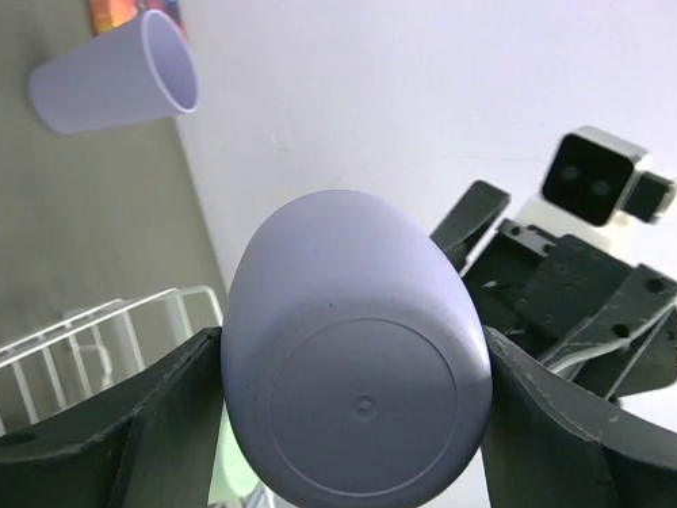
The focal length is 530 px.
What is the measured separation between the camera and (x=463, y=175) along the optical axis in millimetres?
718

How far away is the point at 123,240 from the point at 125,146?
0.11 meters

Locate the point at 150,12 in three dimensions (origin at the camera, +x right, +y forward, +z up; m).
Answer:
(-0.162, 0.463, 0.208)

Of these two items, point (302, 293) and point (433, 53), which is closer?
point (302, 293)

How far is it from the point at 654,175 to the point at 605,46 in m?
0.49

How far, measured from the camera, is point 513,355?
116 mm

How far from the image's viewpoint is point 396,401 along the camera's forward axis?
0.10m

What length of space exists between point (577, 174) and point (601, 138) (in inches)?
0.83

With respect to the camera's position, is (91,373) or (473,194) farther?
(91,373)

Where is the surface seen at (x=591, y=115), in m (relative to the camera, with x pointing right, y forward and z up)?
(0.326, 0.680, 0.178)

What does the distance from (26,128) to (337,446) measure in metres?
0.46

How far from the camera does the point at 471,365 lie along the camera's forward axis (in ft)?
0.34

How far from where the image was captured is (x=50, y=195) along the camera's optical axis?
0.47 m

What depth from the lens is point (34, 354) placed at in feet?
1.34

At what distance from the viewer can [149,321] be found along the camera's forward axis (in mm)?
567

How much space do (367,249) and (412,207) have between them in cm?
63.6

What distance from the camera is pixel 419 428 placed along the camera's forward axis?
10.6 centimetres

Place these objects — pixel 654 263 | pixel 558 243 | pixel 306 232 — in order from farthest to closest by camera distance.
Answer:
pixel 654 263 > pixel 558 243 > pixel 306 232

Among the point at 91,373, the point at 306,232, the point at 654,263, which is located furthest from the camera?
the point at 654,263

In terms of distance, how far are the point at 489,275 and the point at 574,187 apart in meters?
0.07

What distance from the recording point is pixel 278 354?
0.10 meters

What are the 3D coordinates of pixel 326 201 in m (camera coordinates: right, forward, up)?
(-0.003, 0.144, 0.014)

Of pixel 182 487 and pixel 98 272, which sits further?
pixel 98 272
